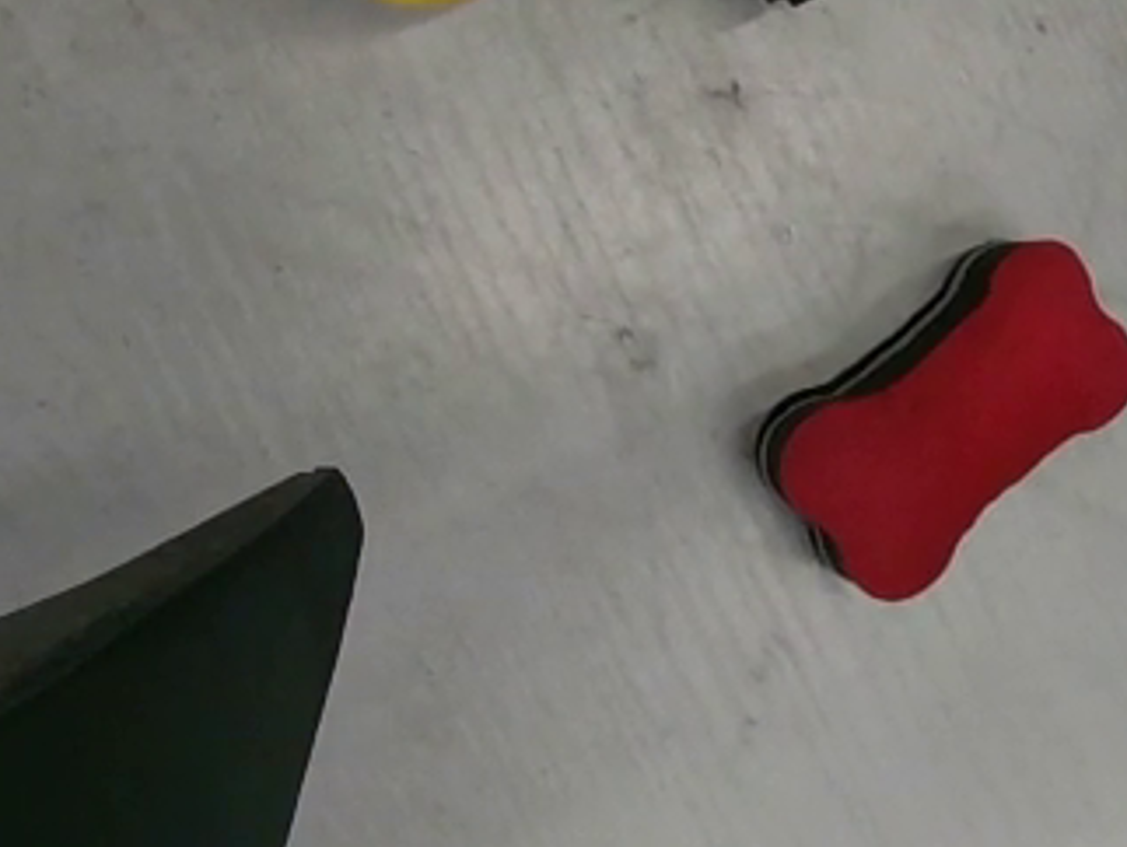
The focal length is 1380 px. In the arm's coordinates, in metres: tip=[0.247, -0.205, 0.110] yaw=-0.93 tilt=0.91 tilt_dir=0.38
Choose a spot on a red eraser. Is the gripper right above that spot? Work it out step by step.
Red eraser: at (957, 414)
Where the gripper would land: (584, 426)
Offset right in the image ≈ 0.064 m
Offset up in the image ≈ 0.002 m
Image right, in the arm's axes = (cos(yaw), sin(yaw)) = (cos(-0.93), sin(-0.93)) = (0.598, -0.802)
Image up, in the arm's axes = (-sin(yaw), cos(yaw)) = (0.802, 0.598)
Move = offset right × image right + offset up × image up = 0.064 × (0.598, -0.802) + 0.002 × (0.802, 0.598) = (0.040, -0.050) m
Goal = tip + move = (0.247, -0.205) + (0.040, -0.050) = (0.287, -0.255) m
Length of the move = √(0.040² + (-0.050)²) = 0.064 m
Lined up (within 0.02 m)? 0.064 ≥ 0.02, so no
